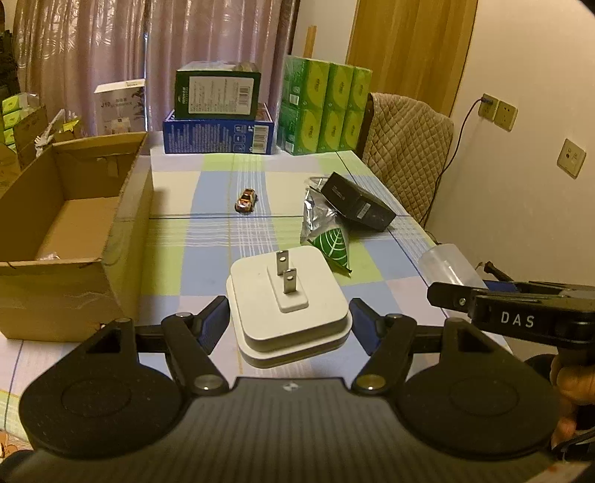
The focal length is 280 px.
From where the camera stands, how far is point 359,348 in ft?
0.999

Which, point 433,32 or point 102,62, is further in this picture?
point 102,62

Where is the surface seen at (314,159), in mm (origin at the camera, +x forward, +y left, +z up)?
(728, -66, 204)

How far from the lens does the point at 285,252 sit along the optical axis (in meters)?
0.141

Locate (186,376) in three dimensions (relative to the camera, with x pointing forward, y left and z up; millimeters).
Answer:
(61, 26, -36)

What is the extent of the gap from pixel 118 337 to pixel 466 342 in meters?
0.119

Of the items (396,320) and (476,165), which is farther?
(476,165)

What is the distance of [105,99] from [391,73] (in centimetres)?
87.1

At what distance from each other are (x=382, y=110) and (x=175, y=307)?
0.830 m

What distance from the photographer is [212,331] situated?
11.3cm

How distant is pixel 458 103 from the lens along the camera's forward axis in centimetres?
86.8

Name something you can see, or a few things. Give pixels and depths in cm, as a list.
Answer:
- white plug adapter [288, 307]: 12.8 cm
- black box [357, 201]: 41.8 cm
- dark green carton [217, 91]: 57.2 cm
- cardboard box [71, 223]: 38.8 cm
- blue carton [219, 132]: 63.8 cm
- tabletop [208, 230]: 44.1 cm

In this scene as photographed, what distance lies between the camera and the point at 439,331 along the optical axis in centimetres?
8.4

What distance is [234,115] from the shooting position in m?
0.623

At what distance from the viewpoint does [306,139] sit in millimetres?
716

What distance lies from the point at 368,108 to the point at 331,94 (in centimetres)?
21.4

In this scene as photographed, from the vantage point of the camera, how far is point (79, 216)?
40.6 centimetres
